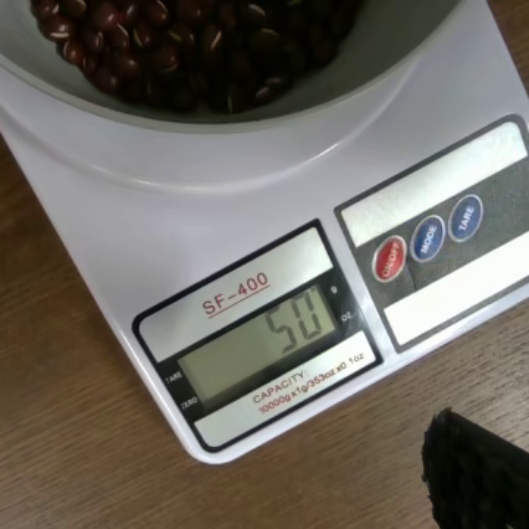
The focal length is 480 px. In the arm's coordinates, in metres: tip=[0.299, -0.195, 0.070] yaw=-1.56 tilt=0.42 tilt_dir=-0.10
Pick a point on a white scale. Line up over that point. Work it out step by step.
White scale: pixel (299, 249)
Where the gripper would land: (198, 361)
Error right in the image ≈ 0.031 m
Error up in the image ≈ 0.037 m
Image right, in the arm's axes = (cos(yaw), sin(yaw)) = (cos(-1.56), sin(-1.56)) = (0.011, -1.000)
Image up, in the arm's axes = (-sin(yaw), cos(yaw)) = (1.000, 0.011)
Move = error right * image right + error up * image up = 0.031 * (0.011, -1.000) + 0.037 * (1.000, 0.011) = (0.037, -0.031) m
Goal = tip + move = (0.299, -0.195) + (0.037, -0.031) = (0.336, -0.226) m
Length of the move = sqrt(0.037^2 + (-0.031)^2) = 0.048 m
Lined up before moving (within 0.02 m)? 0.048 >= 0.02, so no
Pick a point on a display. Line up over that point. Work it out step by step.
Display: pixel (282, 331)
Where the gripper would land: (198, 361)
Error right in the image ≈ 0.027 m
Error up in the image ≈ 0.009 m
Image right, in the arm's axes = (cos(yaw), sin(yaw)) = (cos(-1.56), sin(-1.56)) = (0.011, -1.000)
Image up, in the arm's axes = (-sin(yaw), cos(yaw)) = (1.000, 0.011)
Move = error right * image right + error up * image up = 0.027 * (0.011, -1.000) + 0.009 * (1.000, 0.011) = (0.009, -0.027) m
Goal = tip + move = (0.299, -0.195) + (0.009, -0.027) = (0.308, -0.222) m
Length of the move = sqrt(0.009^2 + (-0.027)^2) = 0.028 m
Lined up before moving (within 0.02 m)? 0.028 >= 0.02, so no
